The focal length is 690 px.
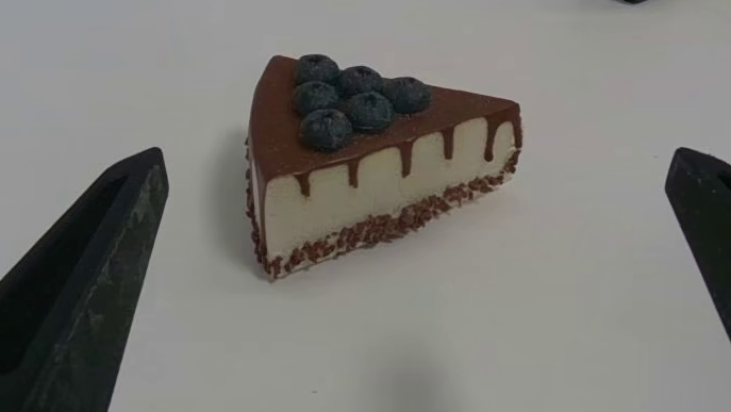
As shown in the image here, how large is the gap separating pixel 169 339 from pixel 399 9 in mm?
221

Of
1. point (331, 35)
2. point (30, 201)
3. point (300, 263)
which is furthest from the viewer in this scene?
point (331, 35)

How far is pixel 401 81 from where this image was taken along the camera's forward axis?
0.236 meters

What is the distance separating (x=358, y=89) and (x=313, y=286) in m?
0.069

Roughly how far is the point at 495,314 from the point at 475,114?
6.5 centimetres

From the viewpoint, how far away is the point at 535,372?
0.204 m

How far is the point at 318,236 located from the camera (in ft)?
0.743

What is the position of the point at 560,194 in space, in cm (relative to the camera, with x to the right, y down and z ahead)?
(7.3, -0.5, 25.8)

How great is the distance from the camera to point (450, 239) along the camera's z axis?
242 mm

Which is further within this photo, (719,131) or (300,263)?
(719,131)

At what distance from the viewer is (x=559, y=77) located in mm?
312

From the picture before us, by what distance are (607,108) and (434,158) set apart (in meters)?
0.111

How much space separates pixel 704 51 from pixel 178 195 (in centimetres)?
25.2

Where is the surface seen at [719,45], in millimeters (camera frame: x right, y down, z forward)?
(171, -78, 329)

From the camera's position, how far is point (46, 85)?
12.45 inches

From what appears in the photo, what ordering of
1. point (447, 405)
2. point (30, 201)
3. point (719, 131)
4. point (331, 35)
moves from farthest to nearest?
point (331, 35), point (719, 131), point (30, 201), point (447, 405)

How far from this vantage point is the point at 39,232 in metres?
0.249

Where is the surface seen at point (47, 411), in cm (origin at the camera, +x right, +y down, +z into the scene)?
(-3.5, 2.2, 7.5)

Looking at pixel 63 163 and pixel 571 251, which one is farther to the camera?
pixel 63 163

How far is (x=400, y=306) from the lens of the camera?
22.2 centimetres

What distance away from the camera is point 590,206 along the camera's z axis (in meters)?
0.253

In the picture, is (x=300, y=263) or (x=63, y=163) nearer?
(x=300, y=263)
